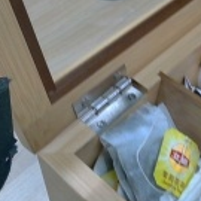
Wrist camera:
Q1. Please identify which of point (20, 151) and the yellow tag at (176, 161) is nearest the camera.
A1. Pretty sure it's the yellow tag at (176, 161).

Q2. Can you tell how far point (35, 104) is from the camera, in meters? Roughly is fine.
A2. 0.14 m from the camera.

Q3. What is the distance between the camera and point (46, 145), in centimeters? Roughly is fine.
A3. I'd say 15 cm.

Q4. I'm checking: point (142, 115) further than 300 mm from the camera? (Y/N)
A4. N.

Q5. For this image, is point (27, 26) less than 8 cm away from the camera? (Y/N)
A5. N.

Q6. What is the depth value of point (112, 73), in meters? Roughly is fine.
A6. Approximately 0.17 m.

